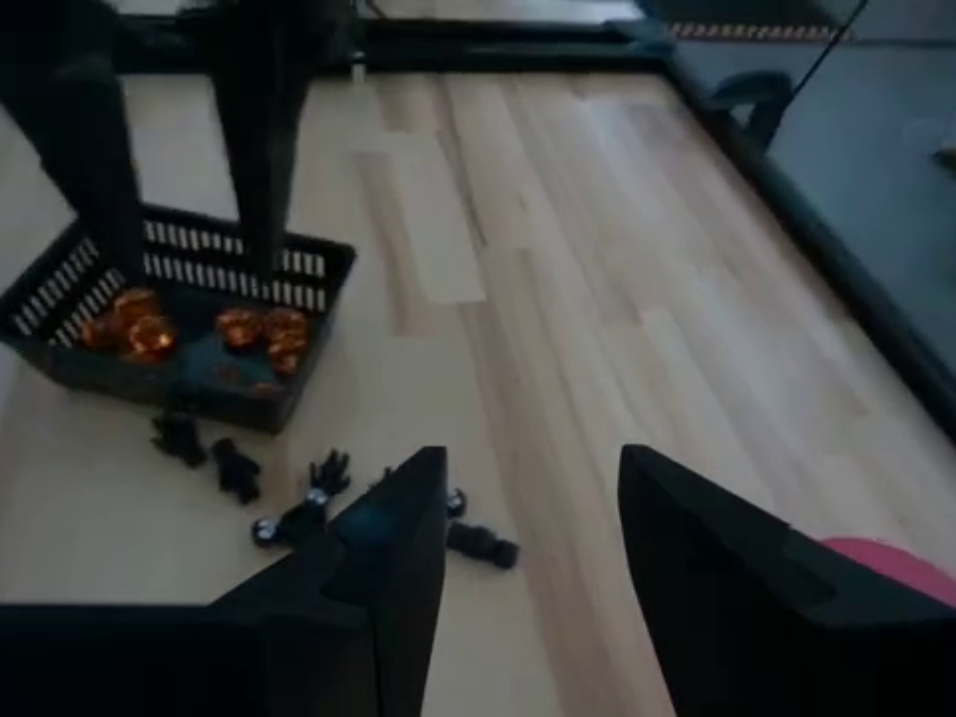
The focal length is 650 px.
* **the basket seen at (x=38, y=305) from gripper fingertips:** 32.2 centimeters
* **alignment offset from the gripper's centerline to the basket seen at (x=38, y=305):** left 23.2 centimeters / down 3.2 centimeters
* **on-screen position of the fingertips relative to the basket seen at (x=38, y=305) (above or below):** below
